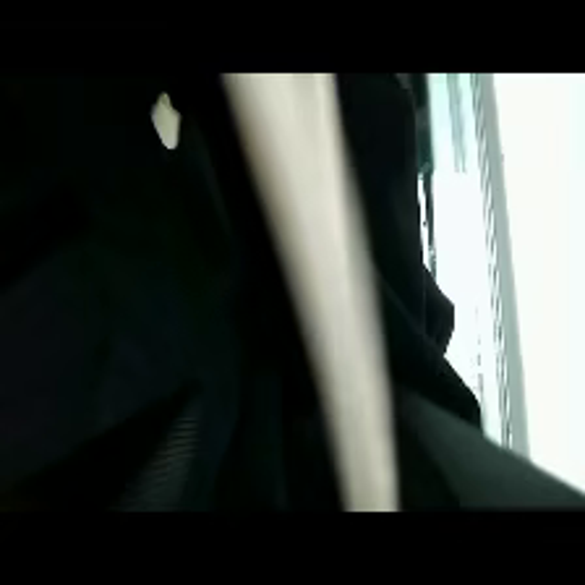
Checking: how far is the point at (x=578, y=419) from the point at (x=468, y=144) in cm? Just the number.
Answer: 17.9
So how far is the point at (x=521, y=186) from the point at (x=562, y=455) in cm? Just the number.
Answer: 16.6
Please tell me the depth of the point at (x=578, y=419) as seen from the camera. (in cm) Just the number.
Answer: 37.0
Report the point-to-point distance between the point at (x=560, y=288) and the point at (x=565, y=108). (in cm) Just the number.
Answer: 12.6
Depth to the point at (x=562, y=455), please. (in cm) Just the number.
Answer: 36.2
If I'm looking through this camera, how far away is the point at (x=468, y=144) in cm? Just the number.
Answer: 39.4
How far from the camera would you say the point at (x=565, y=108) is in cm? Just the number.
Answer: 41.7
